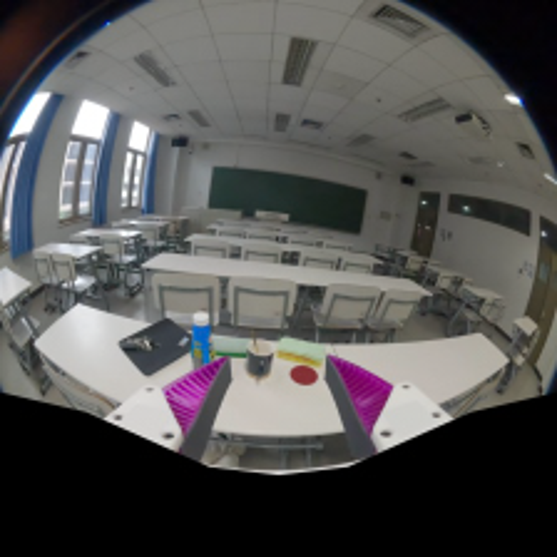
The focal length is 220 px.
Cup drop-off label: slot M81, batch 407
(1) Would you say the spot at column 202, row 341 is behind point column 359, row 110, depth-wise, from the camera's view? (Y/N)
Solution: N
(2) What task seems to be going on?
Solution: A gripper seems to be handling or arranging small items on a desk.
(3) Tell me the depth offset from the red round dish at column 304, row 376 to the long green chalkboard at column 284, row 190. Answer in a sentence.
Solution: It's 5.51 meters farther away.
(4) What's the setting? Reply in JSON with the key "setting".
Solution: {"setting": "classroom"}
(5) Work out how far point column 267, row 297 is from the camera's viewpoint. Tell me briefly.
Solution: Maybe 1.38 meters.
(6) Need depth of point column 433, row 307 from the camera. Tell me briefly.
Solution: Around 3.23 meters.
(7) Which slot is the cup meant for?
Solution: Slot M81
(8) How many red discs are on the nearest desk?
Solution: There is one red disc on the nearest desk.
